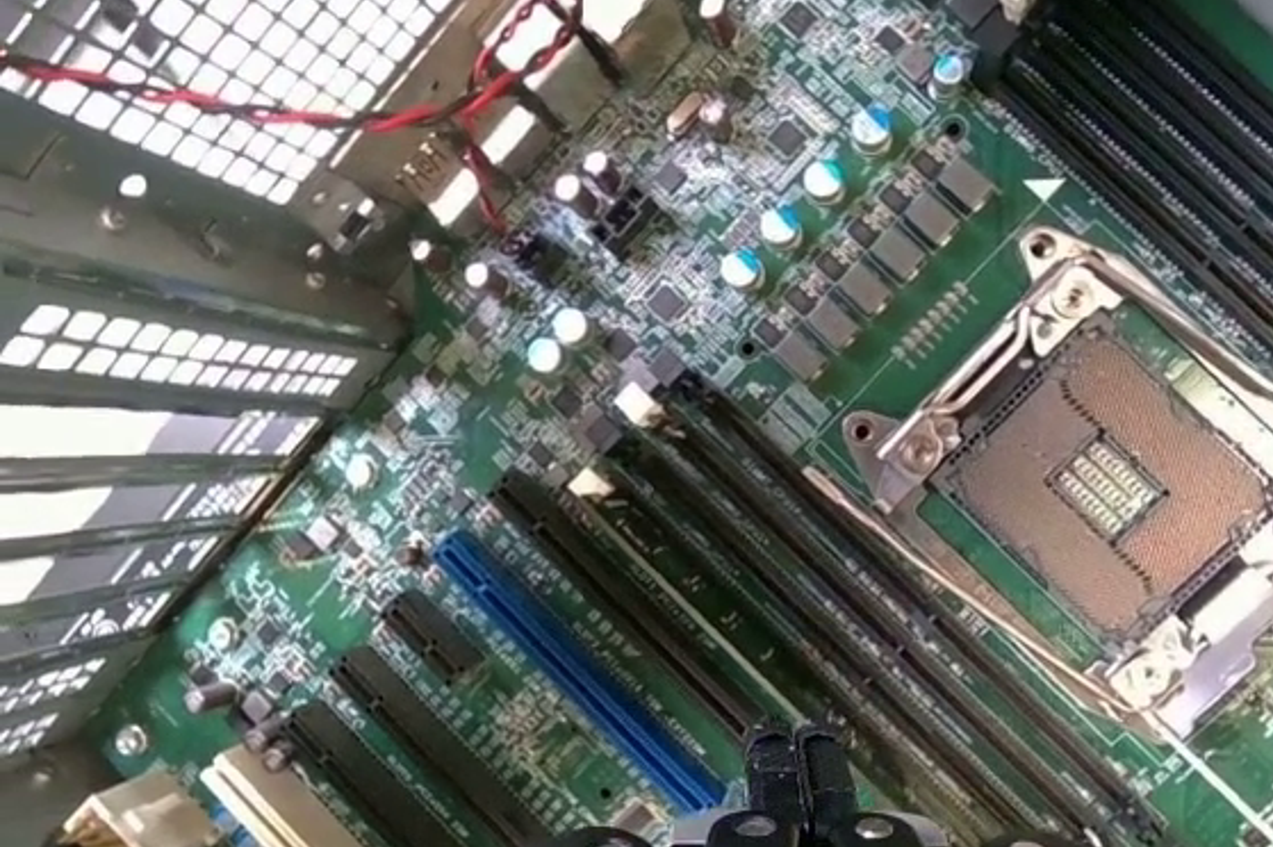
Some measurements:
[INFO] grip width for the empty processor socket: 5.8 cm
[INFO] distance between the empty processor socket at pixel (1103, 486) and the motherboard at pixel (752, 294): 9.0 cm
